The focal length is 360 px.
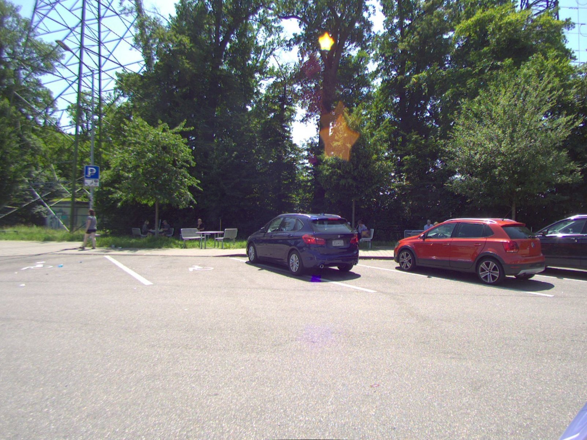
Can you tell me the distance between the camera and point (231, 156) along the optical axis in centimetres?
2681

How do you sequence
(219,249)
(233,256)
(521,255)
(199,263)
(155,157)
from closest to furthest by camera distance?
1. (521,255)
2. (199,263)
3. (233,256)
4. (219,249)
5. (155,157)

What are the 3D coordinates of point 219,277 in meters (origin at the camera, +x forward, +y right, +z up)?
(8.88, -1.77, -1.32)

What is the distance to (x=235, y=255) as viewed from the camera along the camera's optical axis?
528 inches

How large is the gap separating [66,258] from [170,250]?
3.75 metres

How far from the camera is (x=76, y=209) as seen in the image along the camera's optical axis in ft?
126

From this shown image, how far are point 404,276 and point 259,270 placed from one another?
3.86 m

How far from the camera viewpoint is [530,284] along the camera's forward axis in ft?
26.0

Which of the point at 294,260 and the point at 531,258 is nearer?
the point at 531,258

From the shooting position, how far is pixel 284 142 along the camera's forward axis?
2632 centimetres

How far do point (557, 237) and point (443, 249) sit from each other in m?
3.18

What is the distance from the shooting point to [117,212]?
31.6 meters

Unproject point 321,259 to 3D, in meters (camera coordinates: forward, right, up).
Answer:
(8.84, 0.70, -0.92)

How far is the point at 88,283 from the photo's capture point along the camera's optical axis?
806 centimetres

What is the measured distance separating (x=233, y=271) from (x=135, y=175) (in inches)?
410

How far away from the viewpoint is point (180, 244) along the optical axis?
59.7ft

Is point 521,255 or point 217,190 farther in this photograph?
point 217,190

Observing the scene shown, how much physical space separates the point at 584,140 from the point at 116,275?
25041 millimetres

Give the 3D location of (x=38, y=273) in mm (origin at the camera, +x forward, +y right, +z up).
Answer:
(9537, -6415, -1302)

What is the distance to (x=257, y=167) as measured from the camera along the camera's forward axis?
30.7 metres

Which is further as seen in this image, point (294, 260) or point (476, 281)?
point (294, 260)

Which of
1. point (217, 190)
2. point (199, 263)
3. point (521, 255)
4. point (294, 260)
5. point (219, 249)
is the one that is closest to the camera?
point (521, 255)

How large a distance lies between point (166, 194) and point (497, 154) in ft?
51.9
